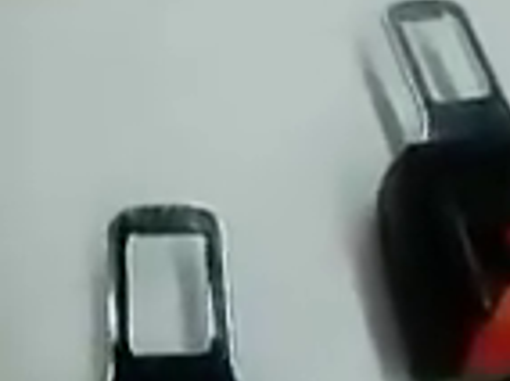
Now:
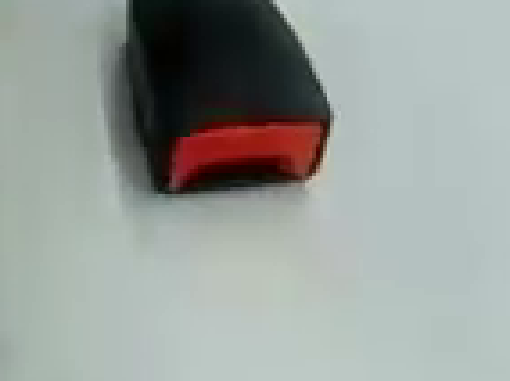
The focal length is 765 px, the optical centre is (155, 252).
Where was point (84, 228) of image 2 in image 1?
out of view
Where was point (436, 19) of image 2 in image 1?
out of view
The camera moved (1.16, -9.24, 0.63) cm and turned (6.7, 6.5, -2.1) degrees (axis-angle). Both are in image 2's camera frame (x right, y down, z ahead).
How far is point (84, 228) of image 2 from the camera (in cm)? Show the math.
Same point in image 1: out of view, so can't triangulate
Estimated depth ≈ 22.8 cm
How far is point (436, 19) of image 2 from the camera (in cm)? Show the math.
Same point in image 1: out of view, so can't triangulate
Estimated depth ≈ 30.6 cm
